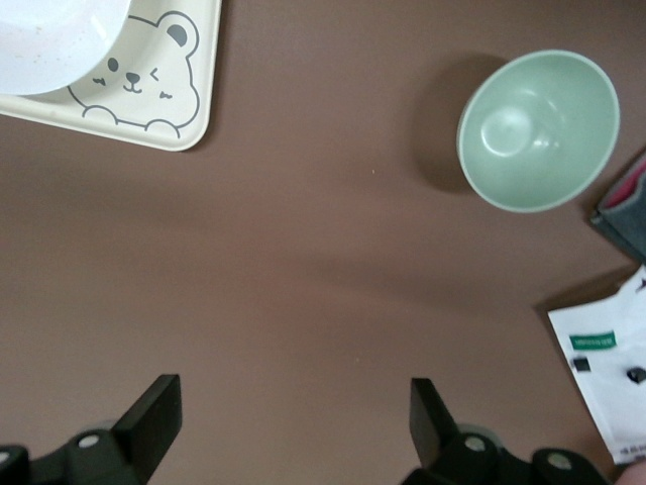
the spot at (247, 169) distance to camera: 363 mm.
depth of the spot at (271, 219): 380 mm.
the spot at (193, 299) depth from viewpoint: 414 mm.
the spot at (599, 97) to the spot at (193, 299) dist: 406 mm.
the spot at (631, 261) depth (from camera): 392 mm.
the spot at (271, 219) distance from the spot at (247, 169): 53 mm.
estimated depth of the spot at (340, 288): 407 mm.
